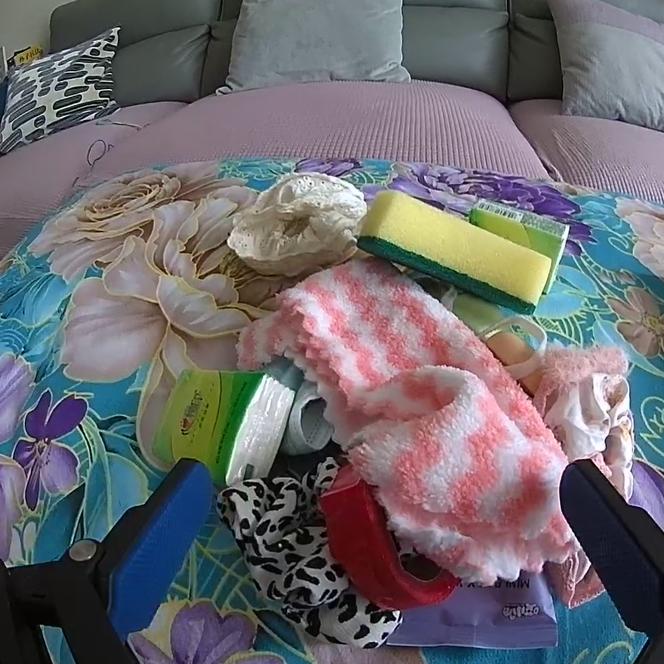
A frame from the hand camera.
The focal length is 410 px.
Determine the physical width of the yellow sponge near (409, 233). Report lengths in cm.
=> 3.1
